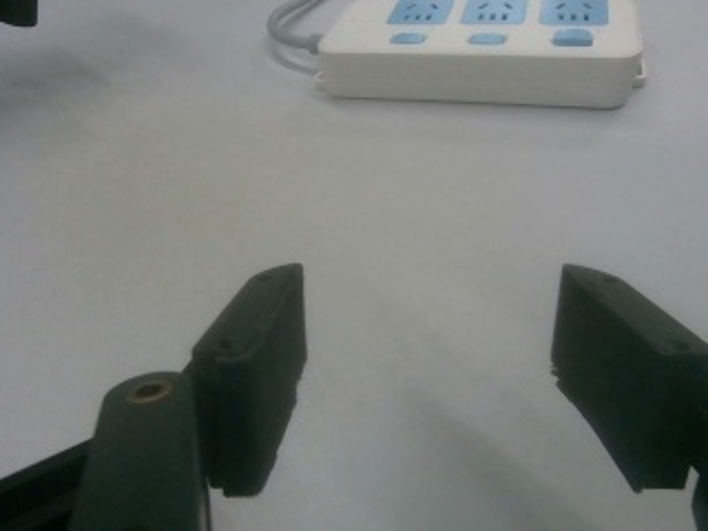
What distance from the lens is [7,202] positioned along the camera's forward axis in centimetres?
26.3

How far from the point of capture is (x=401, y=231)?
0.666 ft

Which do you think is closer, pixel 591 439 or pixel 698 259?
pixel 591 439

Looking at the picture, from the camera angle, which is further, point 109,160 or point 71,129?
point 71,129

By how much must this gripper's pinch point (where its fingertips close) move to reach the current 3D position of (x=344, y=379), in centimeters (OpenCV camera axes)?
(-2.0, 3.2, 5.1)

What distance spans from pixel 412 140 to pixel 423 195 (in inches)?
1.70

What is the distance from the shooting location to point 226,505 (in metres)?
0.142

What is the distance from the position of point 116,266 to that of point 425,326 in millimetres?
139

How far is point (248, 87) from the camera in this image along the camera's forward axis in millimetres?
306

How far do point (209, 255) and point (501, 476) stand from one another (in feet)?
0.476

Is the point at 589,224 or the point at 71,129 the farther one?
the point at 71,129

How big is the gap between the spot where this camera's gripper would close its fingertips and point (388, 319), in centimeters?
6.5

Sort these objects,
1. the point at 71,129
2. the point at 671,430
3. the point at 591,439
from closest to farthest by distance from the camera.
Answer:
the point at 671,430 → the point at 591,439 → the point at 71,129

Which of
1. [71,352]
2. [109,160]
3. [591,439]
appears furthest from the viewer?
[109,160]

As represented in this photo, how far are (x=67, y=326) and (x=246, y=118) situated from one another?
14.7cm

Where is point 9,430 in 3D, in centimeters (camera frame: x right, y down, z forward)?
(-11.6, 5.6, 17.1)

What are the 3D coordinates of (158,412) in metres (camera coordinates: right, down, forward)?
(-0.025, 0.019, 0.062)

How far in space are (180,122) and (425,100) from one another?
14.4 centimetres

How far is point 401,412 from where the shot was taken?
0.495ft

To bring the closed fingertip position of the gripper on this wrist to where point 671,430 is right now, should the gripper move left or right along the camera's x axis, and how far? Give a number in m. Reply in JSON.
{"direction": "right", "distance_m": 0.029}

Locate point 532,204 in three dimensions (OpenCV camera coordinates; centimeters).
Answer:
(7.6, -2.6, 20.0)

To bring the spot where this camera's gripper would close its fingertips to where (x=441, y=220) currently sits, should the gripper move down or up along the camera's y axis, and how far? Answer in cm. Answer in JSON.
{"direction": "up", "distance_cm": 2.6}

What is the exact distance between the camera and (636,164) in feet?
0.675

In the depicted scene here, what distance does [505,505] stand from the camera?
128 millimetres

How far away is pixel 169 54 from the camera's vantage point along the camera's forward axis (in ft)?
1.171

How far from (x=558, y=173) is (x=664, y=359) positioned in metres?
0.163

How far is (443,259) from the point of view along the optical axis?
7.44 inches
